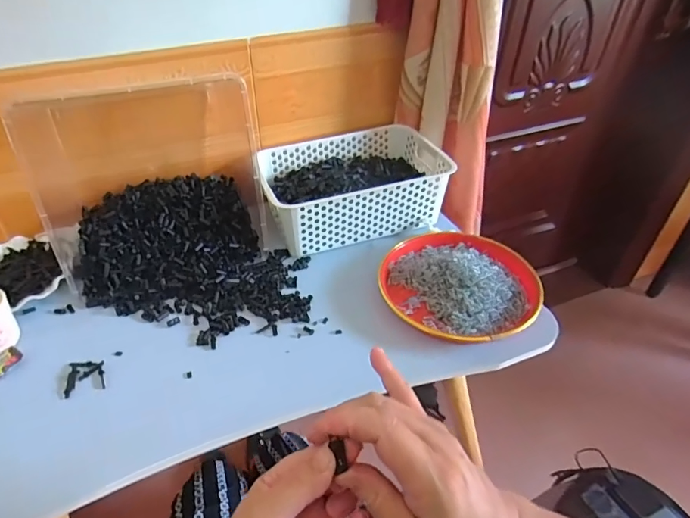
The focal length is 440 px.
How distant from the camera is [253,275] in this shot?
69.6 cm

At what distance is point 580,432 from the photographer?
1435mm

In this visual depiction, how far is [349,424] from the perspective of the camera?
25.9cm

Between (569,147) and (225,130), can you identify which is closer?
(225,130)

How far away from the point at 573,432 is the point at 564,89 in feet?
3.408

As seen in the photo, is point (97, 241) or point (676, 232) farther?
point (676, 232)

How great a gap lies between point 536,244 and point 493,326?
156.0 cm

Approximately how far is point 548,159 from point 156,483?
1638mm

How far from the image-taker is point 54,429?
1.578 feet

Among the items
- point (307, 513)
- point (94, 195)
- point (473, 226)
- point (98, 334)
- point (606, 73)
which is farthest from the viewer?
point (606, 73)

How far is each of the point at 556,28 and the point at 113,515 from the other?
1.664m

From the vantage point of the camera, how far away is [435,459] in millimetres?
255

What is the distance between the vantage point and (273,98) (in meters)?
0.772

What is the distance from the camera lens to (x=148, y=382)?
539 millimetres

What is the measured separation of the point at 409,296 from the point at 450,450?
0.405 metres

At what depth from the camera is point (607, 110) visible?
1.584 m

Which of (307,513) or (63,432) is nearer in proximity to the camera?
(307,513)

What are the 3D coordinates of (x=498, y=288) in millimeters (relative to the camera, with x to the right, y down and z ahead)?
(214, 42, 643)

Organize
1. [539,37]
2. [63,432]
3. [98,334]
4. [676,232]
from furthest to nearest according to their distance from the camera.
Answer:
[676,232] > [539,37] > [98,334] > [63,432]

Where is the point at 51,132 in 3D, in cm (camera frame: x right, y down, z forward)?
(-44.8, -19.3, 63.8)

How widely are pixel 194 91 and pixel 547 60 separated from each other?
100.0 cm

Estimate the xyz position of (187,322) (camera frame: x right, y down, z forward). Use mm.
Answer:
(-226, 90, 615)

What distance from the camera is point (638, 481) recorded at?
866 millimetres
